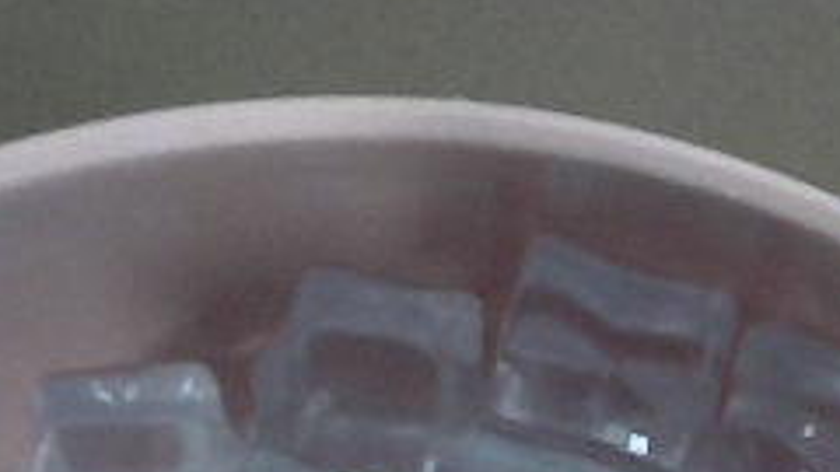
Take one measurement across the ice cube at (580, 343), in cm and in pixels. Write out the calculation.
Actual size ≈ 2.4 cm
Endpoints: (504, 322), (719, 384)
Size in pixels = √((719 - 504)² + (384 - 322)²) = 224 px
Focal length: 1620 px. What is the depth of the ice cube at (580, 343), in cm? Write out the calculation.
Distance = focal length × actual size / size in pixels = 1620 × 2.4 / 224 = 17.4 cm
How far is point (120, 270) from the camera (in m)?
0.17
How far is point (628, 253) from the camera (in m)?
0.17
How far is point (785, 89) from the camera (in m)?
0.24
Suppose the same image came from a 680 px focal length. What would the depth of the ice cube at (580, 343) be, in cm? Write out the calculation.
Distance = focal length × actual size / size in pixels = 680 × 2.4 / 224 = 7.3 cm
